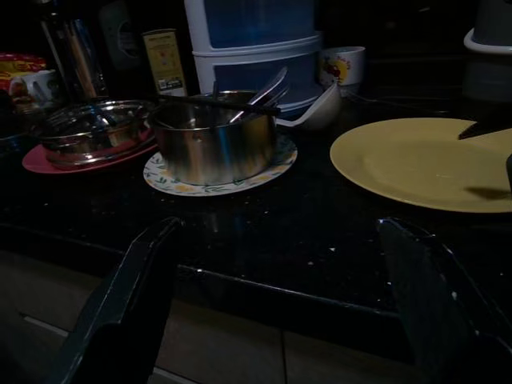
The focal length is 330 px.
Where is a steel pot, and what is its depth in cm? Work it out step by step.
Position in the image: (203, 154)
Opposite edges: (158, 144), (275, 144)
Size in the image = 275 - 158 = 117 px
Real size ≈ 12.8 cm
Depth = focal length · real size / size in the image = 330 · 12.8 / 117 = 36.1 cm
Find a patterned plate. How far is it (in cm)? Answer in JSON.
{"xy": [157, 176], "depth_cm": 38.2}
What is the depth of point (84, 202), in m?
0.363
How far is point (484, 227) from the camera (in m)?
0.256
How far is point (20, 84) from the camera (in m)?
0.760
